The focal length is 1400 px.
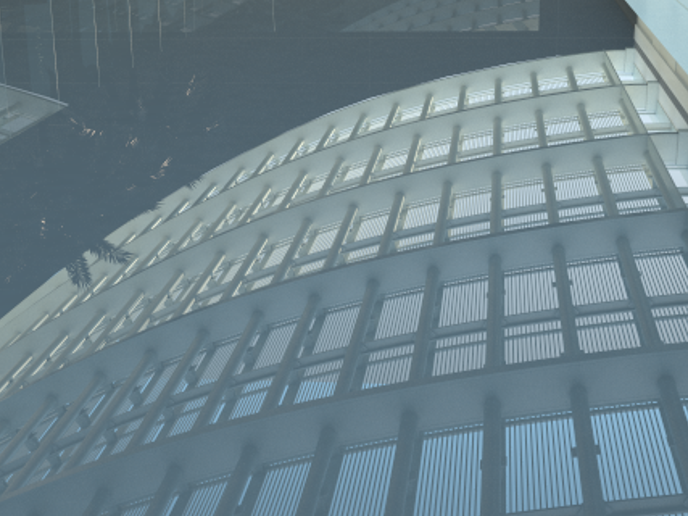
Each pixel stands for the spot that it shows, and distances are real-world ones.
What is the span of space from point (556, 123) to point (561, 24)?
5774 mm

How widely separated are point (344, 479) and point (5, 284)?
249 centimetres

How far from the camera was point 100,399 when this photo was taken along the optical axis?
182 inches

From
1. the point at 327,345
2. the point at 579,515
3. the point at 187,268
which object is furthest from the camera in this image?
the point at 187,268

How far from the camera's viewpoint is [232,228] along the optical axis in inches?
269

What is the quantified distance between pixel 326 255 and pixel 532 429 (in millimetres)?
2176

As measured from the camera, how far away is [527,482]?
395 cm

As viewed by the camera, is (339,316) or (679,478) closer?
(679,478)

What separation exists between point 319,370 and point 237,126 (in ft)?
15.8

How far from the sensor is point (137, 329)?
534 cm

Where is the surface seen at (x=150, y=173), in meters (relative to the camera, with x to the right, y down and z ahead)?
(-1.10, -0.47, 8.09)

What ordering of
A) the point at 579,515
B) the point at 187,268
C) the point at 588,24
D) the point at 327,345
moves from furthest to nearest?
1. the point at 588,24
2. the point at 187,268
3. the point at 327,345
4. the point at 579,515

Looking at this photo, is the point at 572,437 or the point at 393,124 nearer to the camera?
the point at 572,437

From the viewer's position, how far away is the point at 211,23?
51.2 feet

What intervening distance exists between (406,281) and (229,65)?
6805mm

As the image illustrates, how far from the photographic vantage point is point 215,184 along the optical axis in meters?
7.78

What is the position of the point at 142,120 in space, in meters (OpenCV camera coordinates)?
(-1.39, -0.94, 9.79)

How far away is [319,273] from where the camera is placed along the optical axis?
6.05 metres

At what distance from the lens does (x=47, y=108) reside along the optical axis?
10303 millimetres

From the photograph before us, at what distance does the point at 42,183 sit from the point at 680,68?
6019mm

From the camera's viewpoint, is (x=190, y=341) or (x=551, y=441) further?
(x=190, y=341)

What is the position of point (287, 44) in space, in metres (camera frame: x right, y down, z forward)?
(-0.54, -2.03, 13.73)

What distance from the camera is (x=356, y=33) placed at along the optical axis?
1454cm
